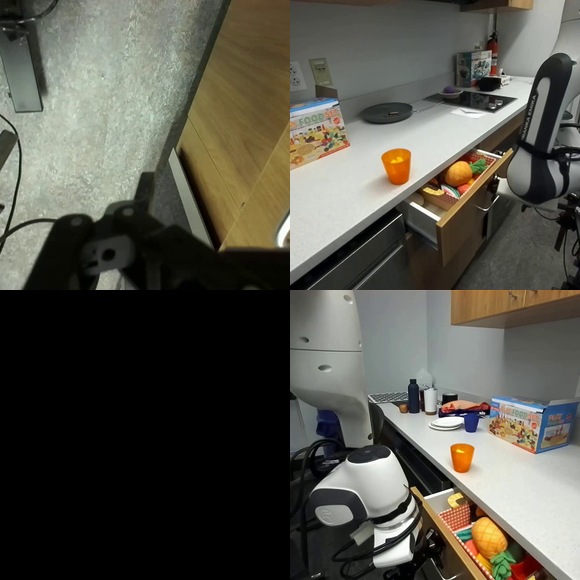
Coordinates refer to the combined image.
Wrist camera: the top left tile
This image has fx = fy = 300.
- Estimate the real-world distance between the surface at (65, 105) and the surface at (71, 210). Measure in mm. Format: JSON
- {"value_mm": 398}
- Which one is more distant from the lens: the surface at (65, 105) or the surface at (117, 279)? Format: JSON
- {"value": "surface at (117, 279)"}
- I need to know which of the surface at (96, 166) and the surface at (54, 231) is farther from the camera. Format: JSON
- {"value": "surface at (96, 166)"}
